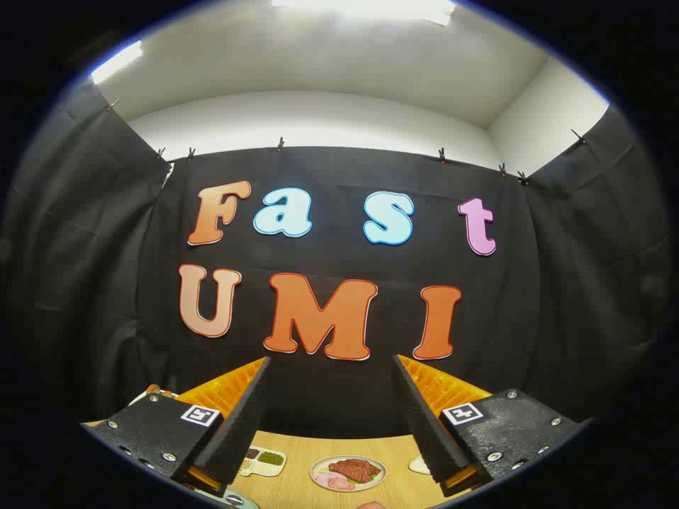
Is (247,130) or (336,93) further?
(336,93)

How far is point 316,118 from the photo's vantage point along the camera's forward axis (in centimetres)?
143.0

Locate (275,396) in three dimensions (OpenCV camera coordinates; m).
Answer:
(-0.232, 0.592, 0.672)

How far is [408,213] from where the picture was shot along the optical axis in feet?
2.71

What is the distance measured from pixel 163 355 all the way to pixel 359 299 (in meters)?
0.94

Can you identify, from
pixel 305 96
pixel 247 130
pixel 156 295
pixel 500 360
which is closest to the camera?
pixel 500 360

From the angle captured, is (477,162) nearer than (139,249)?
No

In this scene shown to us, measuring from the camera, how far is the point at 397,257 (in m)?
0.79

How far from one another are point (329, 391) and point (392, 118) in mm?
2036

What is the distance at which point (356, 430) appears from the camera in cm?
62.4

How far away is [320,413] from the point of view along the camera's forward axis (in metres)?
0.65

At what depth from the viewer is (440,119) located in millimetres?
1579

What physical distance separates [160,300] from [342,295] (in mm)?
795

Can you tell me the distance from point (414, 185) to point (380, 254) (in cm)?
36.3

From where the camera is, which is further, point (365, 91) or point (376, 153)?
point (365, 91)

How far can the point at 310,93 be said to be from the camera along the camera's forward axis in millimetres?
1506

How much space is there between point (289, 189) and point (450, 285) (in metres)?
0.73

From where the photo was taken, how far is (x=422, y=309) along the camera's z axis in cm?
73.9

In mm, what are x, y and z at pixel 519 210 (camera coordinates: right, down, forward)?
(834, -245, 817)

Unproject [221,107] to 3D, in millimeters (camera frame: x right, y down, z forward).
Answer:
(-975, -1441, 1376)

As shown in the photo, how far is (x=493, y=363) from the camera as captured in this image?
0.67 m

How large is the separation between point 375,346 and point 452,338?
11.27 inches

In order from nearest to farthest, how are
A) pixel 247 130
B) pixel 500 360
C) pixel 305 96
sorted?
pixel 500 360 < pixel 247 130 < pixel 305 96
